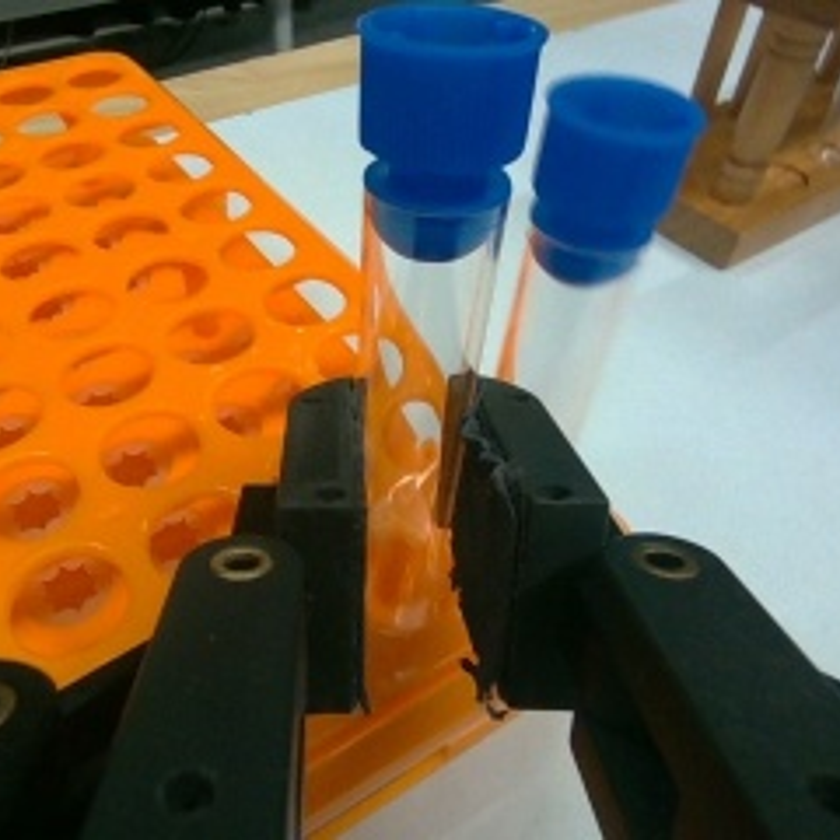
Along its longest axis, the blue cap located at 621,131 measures 0.9 inches.
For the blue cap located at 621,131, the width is 0.6 inches.
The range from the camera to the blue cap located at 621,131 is 3.0 inches.
